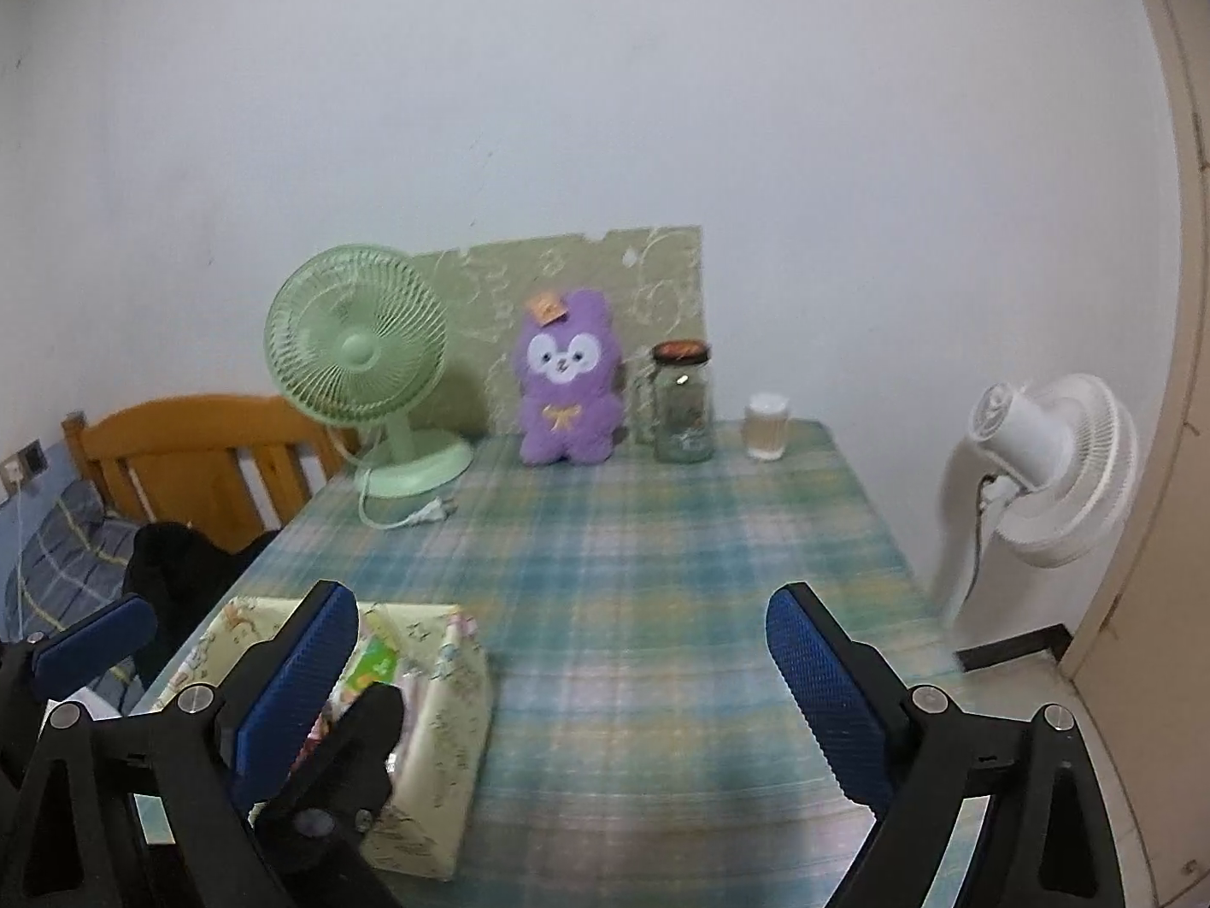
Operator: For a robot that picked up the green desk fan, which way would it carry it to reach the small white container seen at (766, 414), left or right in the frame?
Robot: Right
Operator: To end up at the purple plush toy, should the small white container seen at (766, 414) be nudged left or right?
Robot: Left
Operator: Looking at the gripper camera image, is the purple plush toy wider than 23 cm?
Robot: No
